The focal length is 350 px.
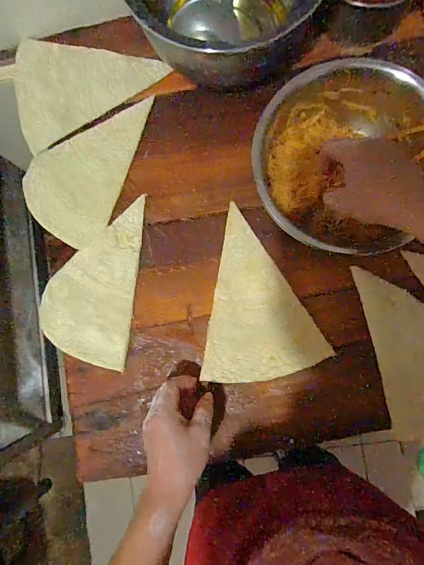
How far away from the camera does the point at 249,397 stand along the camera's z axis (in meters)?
0.498

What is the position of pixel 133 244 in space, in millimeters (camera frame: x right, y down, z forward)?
(-117, -55, 521)

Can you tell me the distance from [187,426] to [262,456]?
0.144 meters

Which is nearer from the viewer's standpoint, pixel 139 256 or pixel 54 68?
pixel 139 256

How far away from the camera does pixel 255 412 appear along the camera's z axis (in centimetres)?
49.4

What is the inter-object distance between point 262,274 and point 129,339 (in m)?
0.216

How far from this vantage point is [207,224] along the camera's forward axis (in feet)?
1.723

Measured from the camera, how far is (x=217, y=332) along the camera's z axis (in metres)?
0.503

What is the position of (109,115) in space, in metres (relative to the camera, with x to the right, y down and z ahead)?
(-0.156, -0.255, 0.539)

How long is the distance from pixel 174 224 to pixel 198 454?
12.33 inches

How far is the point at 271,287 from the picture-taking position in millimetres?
506

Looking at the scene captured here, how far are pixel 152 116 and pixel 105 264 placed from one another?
0.774 ft

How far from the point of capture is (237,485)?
1.530ft

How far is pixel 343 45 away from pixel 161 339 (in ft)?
1.686

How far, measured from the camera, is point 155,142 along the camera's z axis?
540 mm

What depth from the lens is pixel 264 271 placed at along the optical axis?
507 millimetres

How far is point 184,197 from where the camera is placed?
53.6 cm

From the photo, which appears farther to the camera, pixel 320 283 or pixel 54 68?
pixel 54 68

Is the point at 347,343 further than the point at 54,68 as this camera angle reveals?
No

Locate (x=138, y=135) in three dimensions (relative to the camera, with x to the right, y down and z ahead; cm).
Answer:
(-11.2, -22.4, 53.8)

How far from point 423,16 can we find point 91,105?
505mm
